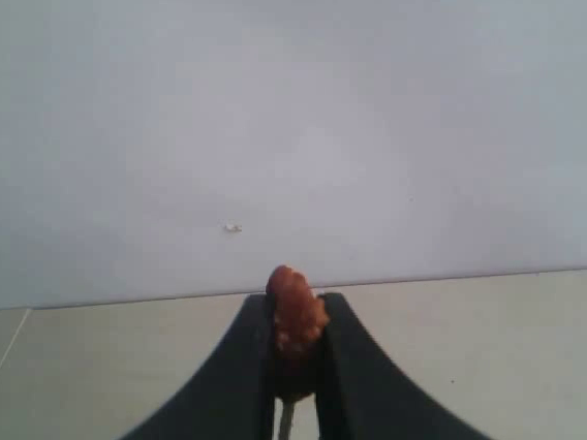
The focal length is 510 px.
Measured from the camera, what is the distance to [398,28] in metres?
0.27

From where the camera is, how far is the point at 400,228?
437mm

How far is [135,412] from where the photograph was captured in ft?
1.95

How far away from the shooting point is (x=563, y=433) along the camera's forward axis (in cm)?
37.7

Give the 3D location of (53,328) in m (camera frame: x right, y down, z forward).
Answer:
(-0.355, 0.160, 0.767)

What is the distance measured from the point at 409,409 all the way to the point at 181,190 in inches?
15.66

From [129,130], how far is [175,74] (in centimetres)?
8.2

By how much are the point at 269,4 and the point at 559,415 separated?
350 millimetres

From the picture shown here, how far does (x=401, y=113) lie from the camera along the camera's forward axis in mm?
321

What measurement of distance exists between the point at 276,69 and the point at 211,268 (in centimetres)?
31.3

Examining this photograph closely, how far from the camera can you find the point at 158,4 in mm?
280

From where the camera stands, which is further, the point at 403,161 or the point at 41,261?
the point at 41,261

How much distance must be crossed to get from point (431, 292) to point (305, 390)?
405 millimetres

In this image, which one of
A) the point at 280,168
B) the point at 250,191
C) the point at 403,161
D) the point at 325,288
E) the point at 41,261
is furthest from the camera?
the point at 41,261

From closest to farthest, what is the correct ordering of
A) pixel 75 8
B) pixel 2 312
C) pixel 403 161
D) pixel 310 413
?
pixel 75 8 < pixel 403 161 < pixel 310 413 < pixel 2 312

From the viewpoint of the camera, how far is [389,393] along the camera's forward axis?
7.8cm

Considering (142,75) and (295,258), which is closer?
(142,75)

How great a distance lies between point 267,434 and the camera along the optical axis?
0.10 meters

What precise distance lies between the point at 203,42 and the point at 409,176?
6.87 inches

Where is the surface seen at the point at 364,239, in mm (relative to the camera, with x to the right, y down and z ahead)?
(64, 17, 463)

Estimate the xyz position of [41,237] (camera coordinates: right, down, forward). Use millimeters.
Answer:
(-288, 19, 587)

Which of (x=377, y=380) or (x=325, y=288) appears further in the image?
(x=325, y=288)

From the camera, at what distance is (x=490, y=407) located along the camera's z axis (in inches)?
16.15
